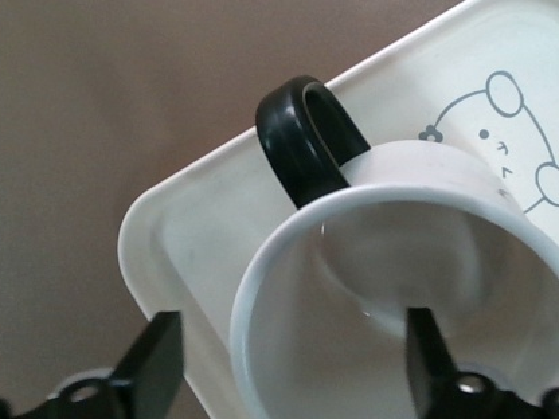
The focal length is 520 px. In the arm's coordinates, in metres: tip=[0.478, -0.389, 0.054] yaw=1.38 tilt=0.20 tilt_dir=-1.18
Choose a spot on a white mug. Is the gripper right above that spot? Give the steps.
White mug: pixel (432, 250)
Spot straight below the gripper: (295, 331)
Offset right in the picture ~ 0.043 m
Offset up in the picture ~ 0.004 m
Picture right, in the arm's axes = (cos(yaw), sin(yaw)) = (cos(1.38), sin(1.38)) = (0.190, 0.982)
Picture up, in the arm's axes = (-sin(yaw), cos(yaw)) = (-0.982, 0.190)
Move = offset right * picture right + offset up * picture up = 0.043 * (0.190, 0.982) + 0.004 * (-0.982, 0.190) = (0.004, 0.043) m
Goal = tip + move = (0.478, -0.389) + (0.004, 0.043) = (0.482, -0.346) m
Length of the move = sqrt(0.004**2 + 0.043**2) = 0.043 m
Lined up (within 0.02 m)? 0.043 >= 0.02, so no
